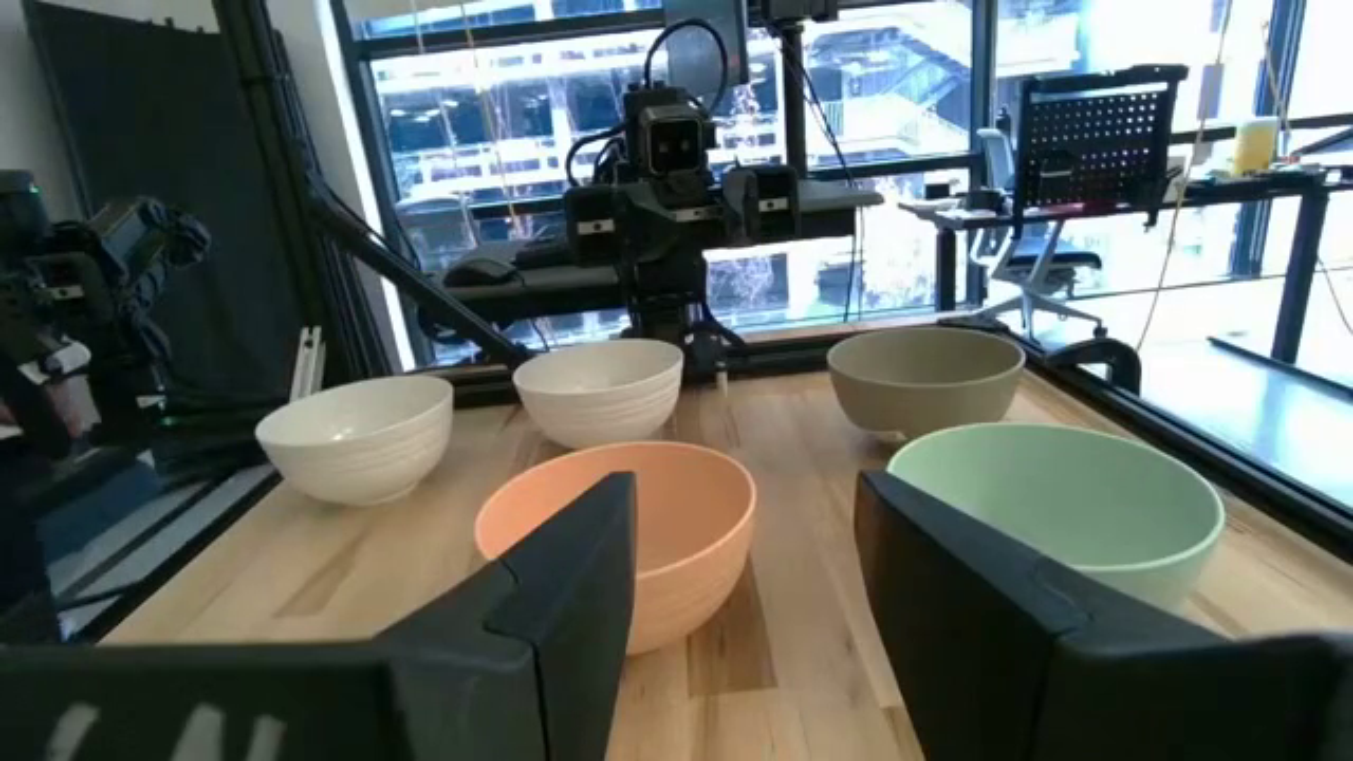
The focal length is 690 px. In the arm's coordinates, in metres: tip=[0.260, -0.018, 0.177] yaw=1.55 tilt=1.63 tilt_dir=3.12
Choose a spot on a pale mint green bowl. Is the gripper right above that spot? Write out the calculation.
Pale mint green bowl: at (1068, 487)
Where the gripper would land: below the image
Offset right in the image ~ 0.195 m
Offset up in the image ~ 0.260 m
Image right, in the arm's axes = (cos(yaw), sin(yaw)) = (cos(1.55), sin(1.55)) = (0.021, 1.000)
Image up, in the arm's axes = (-sin(yaw), cos(yaw)) = (-1.000, 0.021)
Move = offset right * image right + offset up * image up = 0.195 * (0.021, 1.000) + 0.260 * (-1.000, 0.021) = (-0.256, 0.200) m
New position = tip + move = (0.260, -0.018) + (-0.256, 0.200) = (0.004, 0.182) m
Length of the move = sqrt((-0.256)**2 + 0.200**2) = 0.325 m
Lined up (within 0.02 m)? 0.325 >= 0.02, so no
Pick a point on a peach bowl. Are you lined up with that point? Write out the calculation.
Peach bowl: at (698, 489)
Where the gripper would land: below the image
Offset right in the image ~ -0.017 m
Offset up in the image ~ 0.279 m
Image right, in the arm's axes = (cos(yaw), sin(yaw)) = (cos(1.55), sin(1.55)) = (0.021, 1.000)
Image up, in the arm's axes = (-sin(yaw), cos(yaw)) = (-1.000, 0.021)
Move = offset right * image right + offset up * image up = -0.017 * (0.021, 1.000) + 0.279 * (-1.000, 0.021) = (-0.279, -0.011) m
New position = tip + move = (0.260, -0.018) + (-0.279, -0.011) = (-0.019, -0.029) m
Length of the move = sqrt((-0.279)**2 + (-0.011)**2) = 0.279 m
Lined up (within 0.02 m)? 0.279 >= 0.02, so no
